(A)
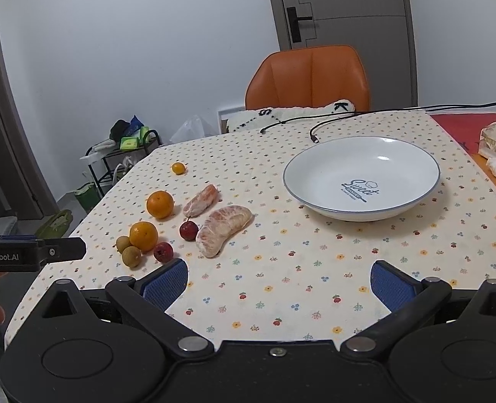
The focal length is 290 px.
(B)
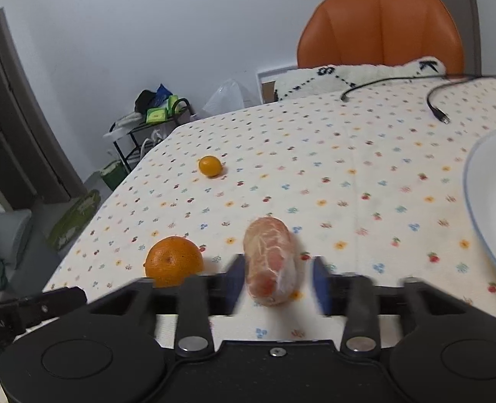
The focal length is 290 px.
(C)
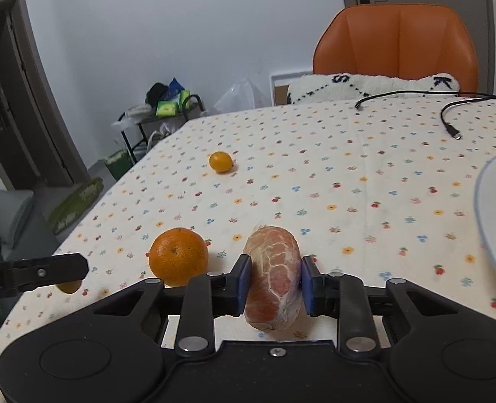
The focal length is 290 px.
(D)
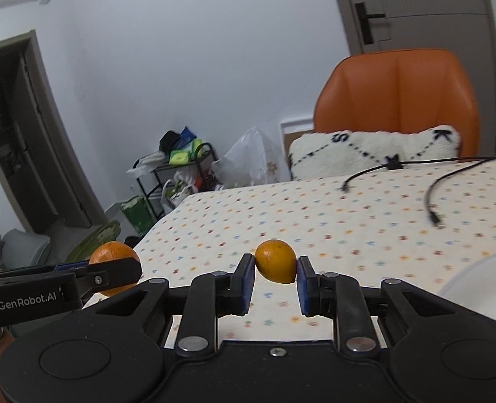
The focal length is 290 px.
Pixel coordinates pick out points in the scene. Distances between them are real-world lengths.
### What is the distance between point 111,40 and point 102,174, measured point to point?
1.29 m

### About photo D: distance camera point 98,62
1.90 m

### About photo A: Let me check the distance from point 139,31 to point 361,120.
1.80 m

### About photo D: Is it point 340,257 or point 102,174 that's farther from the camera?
Point 102,174

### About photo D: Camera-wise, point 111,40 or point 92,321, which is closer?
Point 92,321

